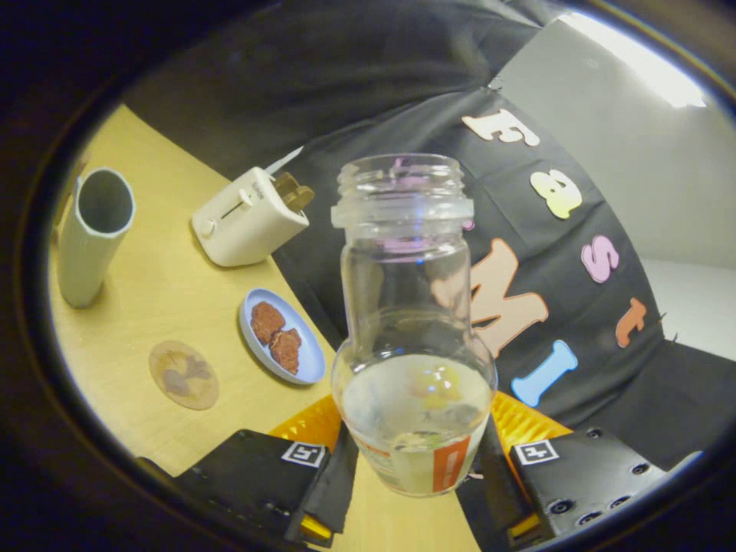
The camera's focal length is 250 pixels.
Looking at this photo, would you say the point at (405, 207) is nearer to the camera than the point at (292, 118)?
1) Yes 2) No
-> 1
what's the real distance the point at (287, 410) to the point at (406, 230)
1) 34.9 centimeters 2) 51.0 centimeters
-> 1
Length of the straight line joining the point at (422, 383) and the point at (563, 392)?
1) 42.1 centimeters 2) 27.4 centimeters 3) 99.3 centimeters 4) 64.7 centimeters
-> 3
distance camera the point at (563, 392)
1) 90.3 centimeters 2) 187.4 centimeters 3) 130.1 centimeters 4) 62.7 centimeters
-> 4
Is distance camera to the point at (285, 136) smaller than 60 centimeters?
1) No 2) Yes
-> 1
